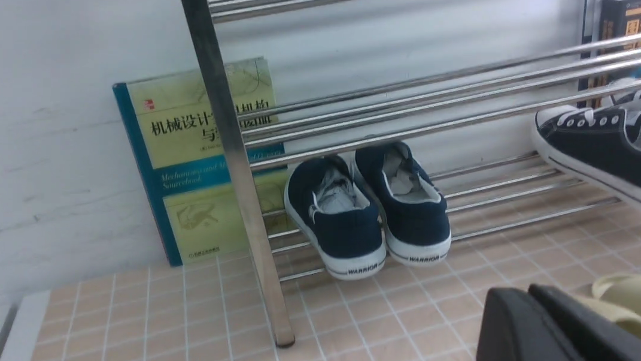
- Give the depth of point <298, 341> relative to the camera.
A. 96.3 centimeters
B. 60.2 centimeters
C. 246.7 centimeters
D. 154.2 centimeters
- B. 60.2 centimeters
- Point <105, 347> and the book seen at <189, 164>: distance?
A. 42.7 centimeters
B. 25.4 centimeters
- B. 25.4 centimeters
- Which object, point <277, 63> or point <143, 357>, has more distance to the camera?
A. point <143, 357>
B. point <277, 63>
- B. point <277, 63>
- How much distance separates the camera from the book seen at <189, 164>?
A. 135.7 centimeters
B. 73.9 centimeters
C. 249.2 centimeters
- B. 73.9 centimeters
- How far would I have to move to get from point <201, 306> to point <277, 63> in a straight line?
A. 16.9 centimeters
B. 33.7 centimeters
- B. 33.7 centimeters
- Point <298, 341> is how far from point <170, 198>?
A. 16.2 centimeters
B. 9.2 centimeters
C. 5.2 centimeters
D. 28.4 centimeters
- D. 28.4 centimeters
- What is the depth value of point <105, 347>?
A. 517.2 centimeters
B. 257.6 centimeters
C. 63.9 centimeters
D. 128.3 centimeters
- C. 63.9 centimeters
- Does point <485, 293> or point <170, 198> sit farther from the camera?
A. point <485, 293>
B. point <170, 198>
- B. point <170, 198>
